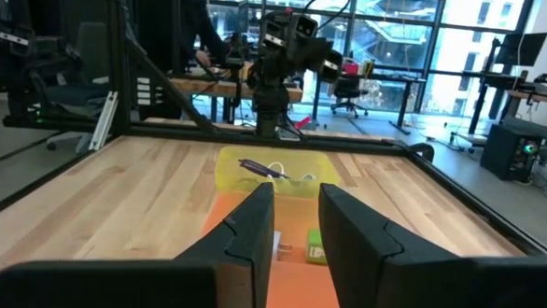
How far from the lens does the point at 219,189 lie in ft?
1.445

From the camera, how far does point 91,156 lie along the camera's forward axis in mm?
616

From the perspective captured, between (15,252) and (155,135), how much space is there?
45.7 cm

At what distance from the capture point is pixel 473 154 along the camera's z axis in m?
3.784

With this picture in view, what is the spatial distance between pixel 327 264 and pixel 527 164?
3519 millimetres

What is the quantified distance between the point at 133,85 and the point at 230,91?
42.74 inches

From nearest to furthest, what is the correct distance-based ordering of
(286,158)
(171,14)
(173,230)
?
(173,230) < (286,158) < (171,14)

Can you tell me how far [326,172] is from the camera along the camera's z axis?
535mm

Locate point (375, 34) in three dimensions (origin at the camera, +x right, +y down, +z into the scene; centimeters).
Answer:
(149.0, -174.8, 438.3)

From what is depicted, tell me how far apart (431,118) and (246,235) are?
530.7cm

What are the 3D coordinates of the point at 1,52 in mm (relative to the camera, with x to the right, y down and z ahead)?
(-593, -221, 650)

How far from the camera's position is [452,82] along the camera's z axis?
4541 mm

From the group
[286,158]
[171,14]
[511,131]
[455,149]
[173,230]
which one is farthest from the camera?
[455,149]

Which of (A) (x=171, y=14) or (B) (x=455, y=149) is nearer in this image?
(A) (x=171, y=14)

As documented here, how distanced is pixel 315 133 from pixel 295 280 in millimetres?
579

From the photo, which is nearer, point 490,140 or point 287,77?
point 287,77

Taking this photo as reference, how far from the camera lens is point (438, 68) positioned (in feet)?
14.804

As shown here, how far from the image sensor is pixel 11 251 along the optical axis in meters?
0.341

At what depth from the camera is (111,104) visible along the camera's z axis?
0.705 metres

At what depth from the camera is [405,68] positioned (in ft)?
14.831

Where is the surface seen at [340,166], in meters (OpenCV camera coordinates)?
(0.151, 0.028, 0.688)

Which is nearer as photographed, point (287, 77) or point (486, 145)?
point (287, 77)

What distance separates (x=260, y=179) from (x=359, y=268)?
41.7 centimetres
